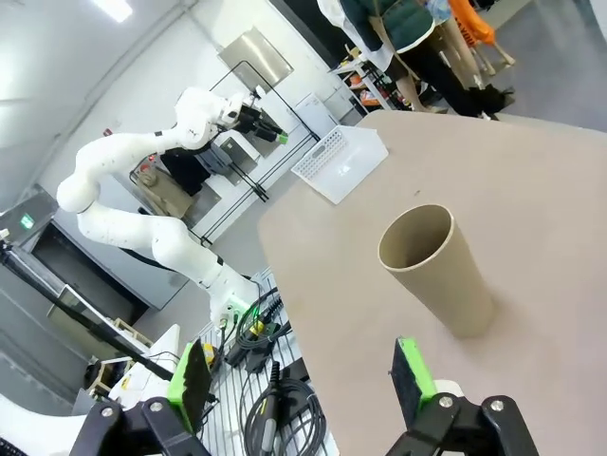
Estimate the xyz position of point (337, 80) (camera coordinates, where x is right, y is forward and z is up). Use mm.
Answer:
(420, 4027, 2031)

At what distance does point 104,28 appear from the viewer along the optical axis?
7.220ft

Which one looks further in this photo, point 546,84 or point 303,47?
point 303,47

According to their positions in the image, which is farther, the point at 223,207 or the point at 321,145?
the point at 223,207

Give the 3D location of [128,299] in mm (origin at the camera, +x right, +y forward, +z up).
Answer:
(-2798, 4971, -930)

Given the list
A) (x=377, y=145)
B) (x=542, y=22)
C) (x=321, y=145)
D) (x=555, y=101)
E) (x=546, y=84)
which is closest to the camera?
(x=377, y=145)

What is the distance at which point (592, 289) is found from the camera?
287 millimetres

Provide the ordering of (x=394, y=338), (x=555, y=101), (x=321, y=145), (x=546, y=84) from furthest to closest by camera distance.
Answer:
(x=546, y=84)
(x=555, y=101)
(x=321, y=145)
(x=394, y=338)

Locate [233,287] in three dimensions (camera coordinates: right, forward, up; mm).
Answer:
(-218, 1052, -143)

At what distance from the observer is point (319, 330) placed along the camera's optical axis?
0.586 meters

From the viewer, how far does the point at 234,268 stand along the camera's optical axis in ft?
11.232

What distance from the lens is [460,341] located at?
382mm

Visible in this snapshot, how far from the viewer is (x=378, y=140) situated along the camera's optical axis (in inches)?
31.43

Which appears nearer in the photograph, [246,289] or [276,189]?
[246,289]

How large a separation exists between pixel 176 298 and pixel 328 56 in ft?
11.768

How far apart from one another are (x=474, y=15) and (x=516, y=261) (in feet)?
8.995

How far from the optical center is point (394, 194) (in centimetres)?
70.2

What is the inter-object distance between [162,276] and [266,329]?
3.714 meters

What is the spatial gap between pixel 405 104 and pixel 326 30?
5.397ft

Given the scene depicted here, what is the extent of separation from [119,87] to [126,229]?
3.495 m

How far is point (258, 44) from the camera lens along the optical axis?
11.857 feet

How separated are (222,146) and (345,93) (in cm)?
169.2

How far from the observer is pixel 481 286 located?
1.132 feet
